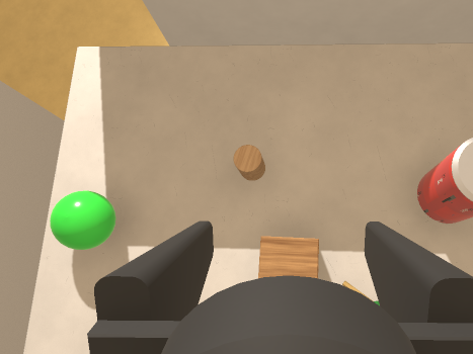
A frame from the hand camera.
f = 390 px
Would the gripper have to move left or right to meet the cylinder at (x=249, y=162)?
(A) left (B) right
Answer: (A) left
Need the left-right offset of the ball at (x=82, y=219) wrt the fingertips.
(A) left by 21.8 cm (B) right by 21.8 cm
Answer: (A) left by 21.8 cm
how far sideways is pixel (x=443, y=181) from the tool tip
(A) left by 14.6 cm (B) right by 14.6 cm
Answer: (B) right by 14.6 cm
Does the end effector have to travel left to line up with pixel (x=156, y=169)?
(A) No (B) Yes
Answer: (B) Yes
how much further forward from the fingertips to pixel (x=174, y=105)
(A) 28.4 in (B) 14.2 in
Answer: (B) 14.2 in
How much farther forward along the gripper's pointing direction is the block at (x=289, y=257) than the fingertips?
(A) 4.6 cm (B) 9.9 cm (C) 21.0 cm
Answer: (C) 21.0 cm
